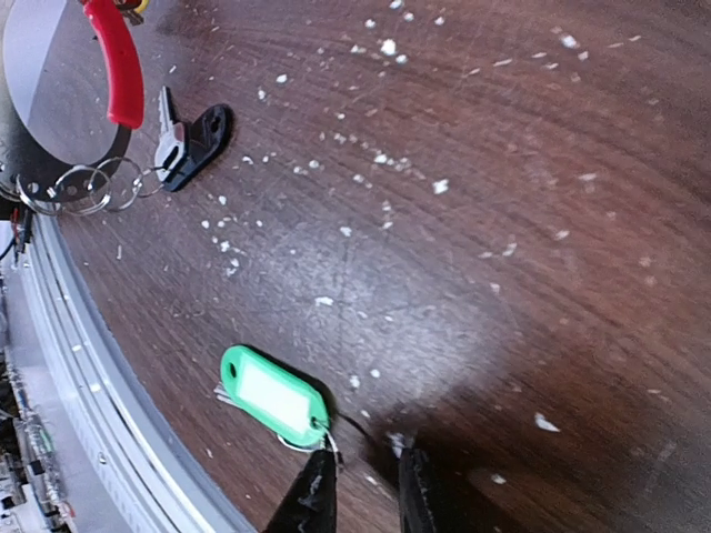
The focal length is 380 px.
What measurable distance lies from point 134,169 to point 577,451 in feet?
0.710

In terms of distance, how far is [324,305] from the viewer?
0.353 feet

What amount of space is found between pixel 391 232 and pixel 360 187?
16 mm

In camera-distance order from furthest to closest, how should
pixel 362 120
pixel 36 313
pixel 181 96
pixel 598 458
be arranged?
pixel 36 313, pixel 181 96, pixel 362 120, pixel 598 458

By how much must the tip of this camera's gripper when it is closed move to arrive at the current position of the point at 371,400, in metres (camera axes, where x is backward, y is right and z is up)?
(-0.008, 0.001, 0.017)

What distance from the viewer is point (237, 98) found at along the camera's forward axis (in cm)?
12.7

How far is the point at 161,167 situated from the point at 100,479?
27.7cm

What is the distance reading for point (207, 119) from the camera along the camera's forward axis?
133mm

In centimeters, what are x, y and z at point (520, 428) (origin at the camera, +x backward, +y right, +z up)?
(-8.0, 3.9, -4.0)

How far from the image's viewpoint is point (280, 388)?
113 millimetres

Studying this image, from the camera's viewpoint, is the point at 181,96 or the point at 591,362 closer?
the point at 591,362

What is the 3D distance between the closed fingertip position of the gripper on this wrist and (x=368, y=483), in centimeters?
1.6

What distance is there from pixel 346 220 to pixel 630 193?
0.238ft

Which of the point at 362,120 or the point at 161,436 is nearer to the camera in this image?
the point at 362,120

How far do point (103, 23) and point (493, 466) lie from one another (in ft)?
0.761

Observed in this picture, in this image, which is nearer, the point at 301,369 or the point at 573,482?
the point at 573,482

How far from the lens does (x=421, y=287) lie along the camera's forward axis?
0.092 meters

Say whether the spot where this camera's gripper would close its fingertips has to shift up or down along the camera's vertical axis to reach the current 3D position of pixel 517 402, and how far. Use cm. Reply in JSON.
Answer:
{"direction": "up", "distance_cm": 2.2}

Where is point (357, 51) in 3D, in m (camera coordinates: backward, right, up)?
(-0.100, -0.001, 0.063)

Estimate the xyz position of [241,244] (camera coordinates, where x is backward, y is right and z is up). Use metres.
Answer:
(-0.125, -0.041, 0.006)

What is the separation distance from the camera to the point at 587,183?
0.071 metres

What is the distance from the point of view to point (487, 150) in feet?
0.272

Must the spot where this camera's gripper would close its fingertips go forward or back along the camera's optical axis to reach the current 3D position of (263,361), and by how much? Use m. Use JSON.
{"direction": "forward", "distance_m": 0.026}

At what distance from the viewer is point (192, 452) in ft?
0.492

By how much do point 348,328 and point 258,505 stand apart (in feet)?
0.306

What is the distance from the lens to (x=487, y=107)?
82mm

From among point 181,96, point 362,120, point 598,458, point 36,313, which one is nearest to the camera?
point 598,458
